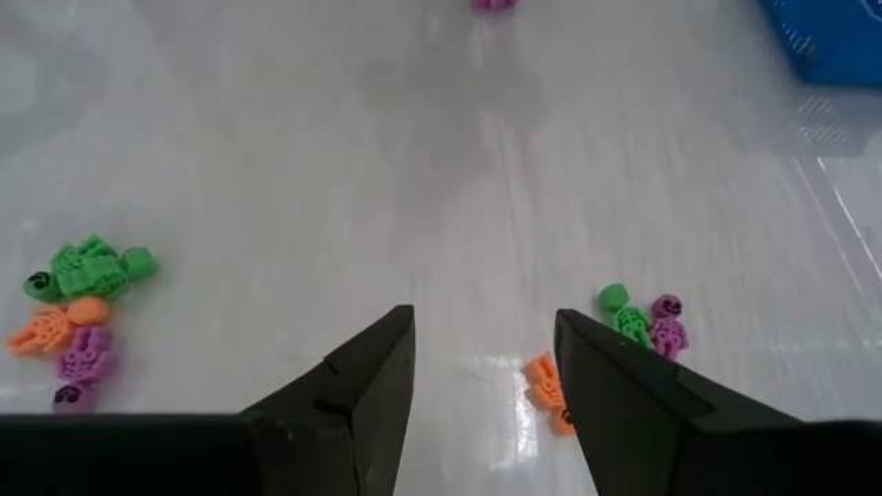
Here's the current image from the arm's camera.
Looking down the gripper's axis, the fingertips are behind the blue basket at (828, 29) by 0.231 m.
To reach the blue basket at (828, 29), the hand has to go right.
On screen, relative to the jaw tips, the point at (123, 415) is lower.
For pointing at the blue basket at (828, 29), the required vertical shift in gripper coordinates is up.
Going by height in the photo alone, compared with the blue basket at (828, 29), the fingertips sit lower.
